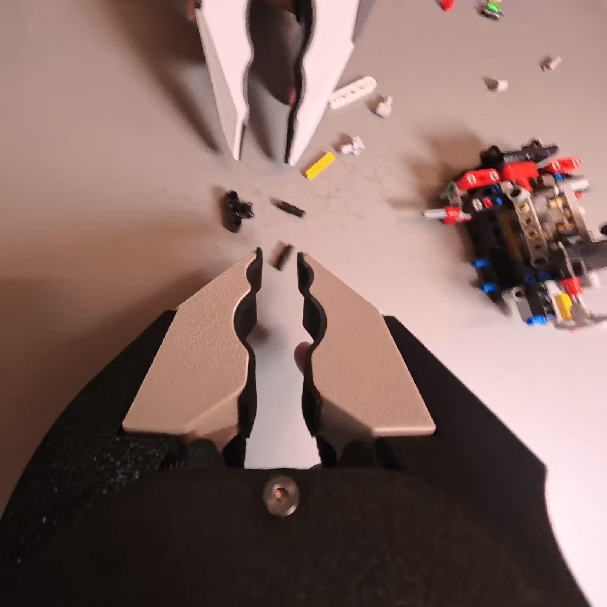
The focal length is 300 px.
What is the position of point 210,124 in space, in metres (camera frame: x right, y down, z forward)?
(-0.058, -0.112, 0.177)

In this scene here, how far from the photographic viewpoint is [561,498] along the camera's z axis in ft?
0.640

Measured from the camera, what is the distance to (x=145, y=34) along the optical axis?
0.571 ft

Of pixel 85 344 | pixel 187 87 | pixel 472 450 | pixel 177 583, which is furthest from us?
pixel 187 87

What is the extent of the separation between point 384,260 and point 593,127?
8.60 inches

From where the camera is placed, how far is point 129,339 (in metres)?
0.152

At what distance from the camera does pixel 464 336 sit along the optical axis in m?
0.196

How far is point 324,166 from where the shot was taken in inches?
7.35

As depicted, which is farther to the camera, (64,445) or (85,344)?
(85,344)

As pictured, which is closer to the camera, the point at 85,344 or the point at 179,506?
the point at 179,506

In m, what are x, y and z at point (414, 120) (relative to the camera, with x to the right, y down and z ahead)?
(0.077, -0.129, 0.211)

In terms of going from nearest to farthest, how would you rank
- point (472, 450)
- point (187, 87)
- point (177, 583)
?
point (177, 583) → point (472, 450) → point (187, 87)

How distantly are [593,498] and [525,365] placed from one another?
81 mm

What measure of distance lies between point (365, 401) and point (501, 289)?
0.169m

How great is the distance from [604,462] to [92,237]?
1.069ft

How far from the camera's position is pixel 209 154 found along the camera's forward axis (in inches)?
6.84

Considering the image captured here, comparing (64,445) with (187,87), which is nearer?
(64,445)

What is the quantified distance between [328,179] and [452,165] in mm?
91

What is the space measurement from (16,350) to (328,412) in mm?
159

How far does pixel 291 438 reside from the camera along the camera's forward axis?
164 millimetres

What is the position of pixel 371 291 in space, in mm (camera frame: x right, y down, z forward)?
(40, -8, 186)

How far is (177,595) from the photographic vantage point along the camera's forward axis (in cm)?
4.2

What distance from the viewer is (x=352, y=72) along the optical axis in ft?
0.674
